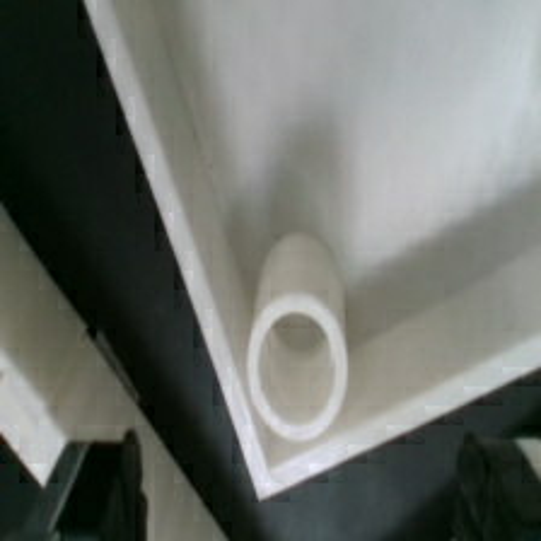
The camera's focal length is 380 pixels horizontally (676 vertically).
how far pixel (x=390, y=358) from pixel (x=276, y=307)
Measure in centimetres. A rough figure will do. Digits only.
5
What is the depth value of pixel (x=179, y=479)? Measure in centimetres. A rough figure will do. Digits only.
16
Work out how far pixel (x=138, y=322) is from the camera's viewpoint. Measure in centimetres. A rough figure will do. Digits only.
16
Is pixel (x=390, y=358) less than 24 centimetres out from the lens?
yes
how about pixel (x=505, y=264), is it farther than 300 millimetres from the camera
no
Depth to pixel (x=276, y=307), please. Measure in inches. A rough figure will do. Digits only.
5
